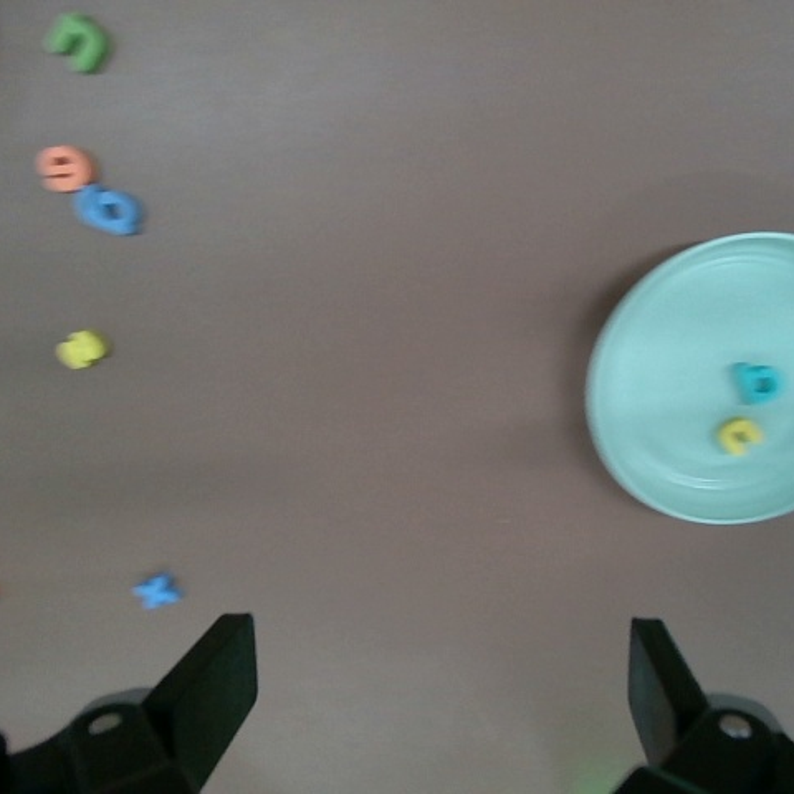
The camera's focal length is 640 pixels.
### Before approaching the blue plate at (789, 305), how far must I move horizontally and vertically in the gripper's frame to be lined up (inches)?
The alignment correction needed for the blue plate at (789, 305) in the gripper's own frame is 8.2 in right and 3.6 in up.

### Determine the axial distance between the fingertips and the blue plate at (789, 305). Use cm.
Around 26.0 cm to go.

